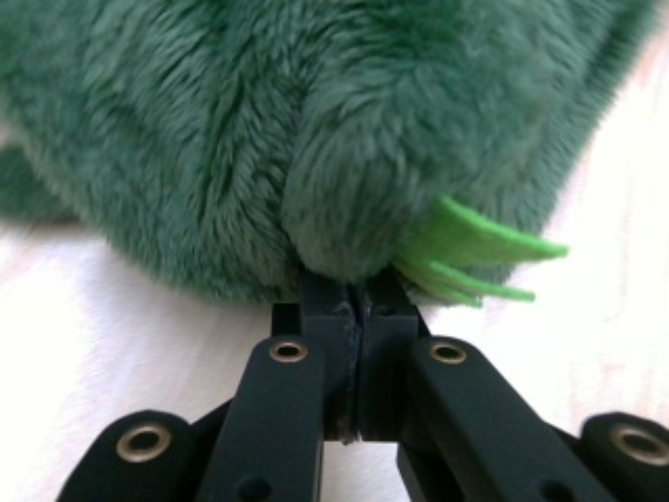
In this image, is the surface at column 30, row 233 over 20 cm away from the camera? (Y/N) N
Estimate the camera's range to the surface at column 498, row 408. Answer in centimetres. Roughly 6.0 cm.
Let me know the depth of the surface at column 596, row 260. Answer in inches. Close to 5.6 in.
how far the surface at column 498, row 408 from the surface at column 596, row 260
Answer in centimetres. It comes to 10.2 cm.
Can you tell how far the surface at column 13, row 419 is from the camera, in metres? 0.095 m from the camera.
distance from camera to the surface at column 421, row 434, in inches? Depth: 2.8 in.
